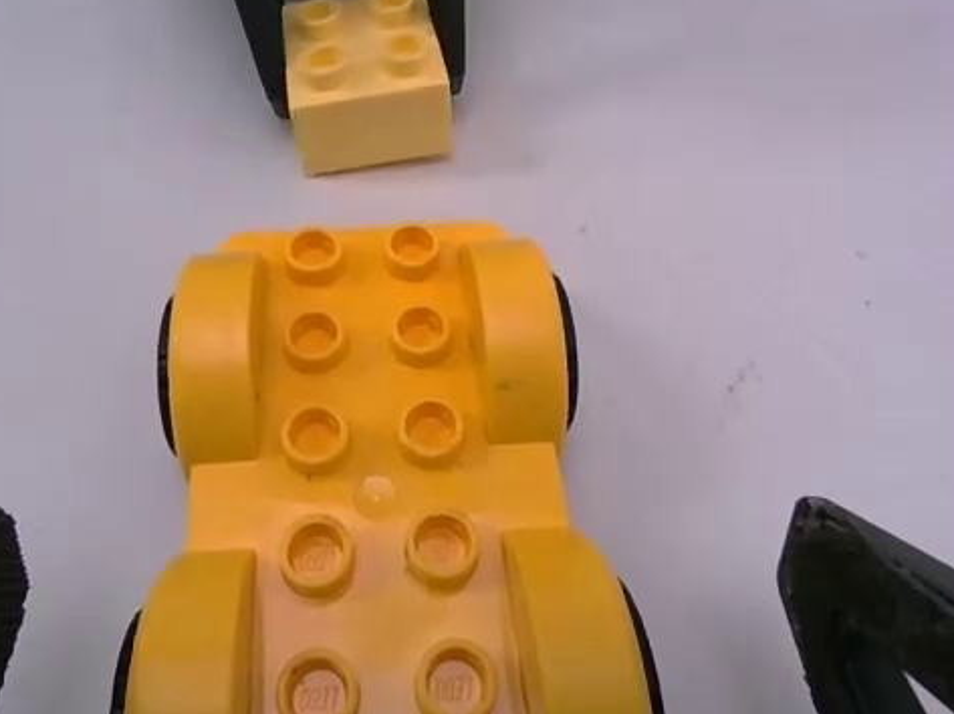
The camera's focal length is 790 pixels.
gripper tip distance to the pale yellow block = 9 centimetres
